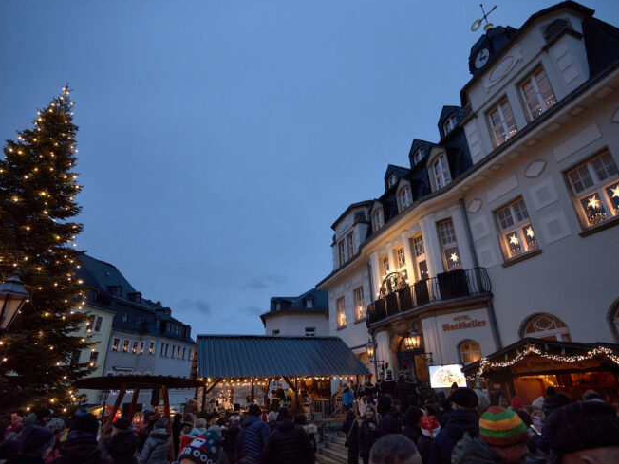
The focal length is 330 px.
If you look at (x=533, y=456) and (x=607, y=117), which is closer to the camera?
(x=533, y=456)

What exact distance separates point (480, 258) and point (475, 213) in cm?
188

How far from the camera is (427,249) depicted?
579 inches

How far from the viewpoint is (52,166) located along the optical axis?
1101 centimetres

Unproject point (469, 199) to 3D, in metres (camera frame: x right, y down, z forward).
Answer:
(6.85, -1.38, 13.84)

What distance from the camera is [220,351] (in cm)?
1460

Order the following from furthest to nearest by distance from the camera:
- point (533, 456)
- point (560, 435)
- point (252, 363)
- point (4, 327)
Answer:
point (252, 363)
point (4, 327)
point (533, 456)
point (560, 435)

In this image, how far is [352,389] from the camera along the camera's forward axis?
16.2 m

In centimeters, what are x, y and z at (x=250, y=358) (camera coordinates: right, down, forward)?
(-261, 561, 1459)

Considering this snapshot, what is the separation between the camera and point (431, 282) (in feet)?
46.2

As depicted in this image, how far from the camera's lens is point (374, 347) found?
17176 millimetres

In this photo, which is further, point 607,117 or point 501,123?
point 501,123

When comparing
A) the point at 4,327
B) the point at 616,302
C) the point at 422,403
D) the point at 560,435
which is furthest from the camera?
the point at 422,403

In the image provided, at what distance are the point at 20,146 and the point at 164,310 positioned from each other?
36100mm

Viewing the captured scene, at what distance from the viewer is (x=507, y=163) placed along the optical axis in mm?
12230

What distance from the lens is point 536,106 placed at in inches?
462

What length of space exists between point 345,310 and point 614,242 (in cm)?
1582

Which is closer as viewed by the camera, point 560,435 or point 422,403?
point 560,435

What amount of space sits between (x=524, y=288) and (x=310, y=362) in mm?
9340

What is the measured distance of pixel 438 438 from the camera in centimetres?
363

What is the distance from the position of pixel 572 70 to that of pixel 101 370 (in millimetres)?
36656

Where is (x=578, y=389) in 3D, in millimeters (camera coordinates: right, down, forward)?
(6998, 4092, 8390)

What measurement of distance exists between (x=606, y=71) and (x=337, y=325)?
765 inches
